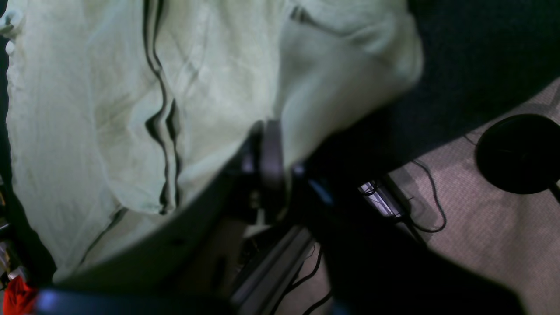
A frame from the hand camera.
Of point x=488, y=103 and point x=430, y=238, the lower depth value goes to point x=488, y=103.
In the real scene, point x=430, y=238 and point x=509, y=92 are separated by 93.4 cm, point to point.
Point x=414, y=111 has a depth from the camera of 9.4 cm.
The camera's distance to point x=504, y=198 comes out to 70.3 cm.
Ranking point x=554, y=268 and point x=509, y=92 by depth, the farther comes out as point x=554, y=268.
The distance from point x=488, y=103 to point x=504, y=198 is 86.9 cm.
From the viewpoint of this photo, point x=425, y=233 is 84.2 cm away.
